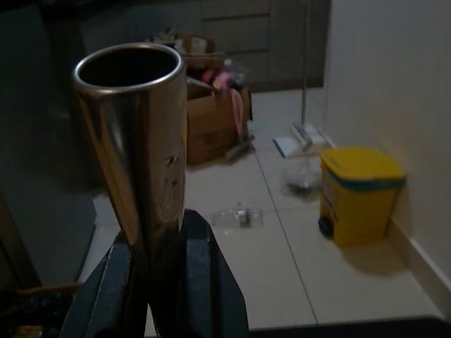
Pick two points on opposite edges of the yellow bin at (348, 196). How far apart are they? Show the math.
Physical span ~ 24.1 cm
Edge pixels: (320, 196), (397, 197)
Span in pixels = sqrt((397 - 320)**2 + (197 - 196)**2) = 77 px
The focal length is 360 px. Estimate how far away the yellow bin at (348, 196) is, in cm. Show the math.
Depth = focal length * physical span / span in pixels = 360 * 24.1 / 77 = 112.7 cm
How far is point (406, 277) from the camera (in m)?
1.069
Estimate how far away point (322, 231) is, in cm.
127.0
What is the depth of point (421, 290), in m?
1.020
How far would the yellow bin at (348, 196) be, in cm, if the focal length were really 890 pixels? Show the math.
Depth = focal length * physical span / span in pixels = 890 * 24.1 / 77 = 278.6 cm
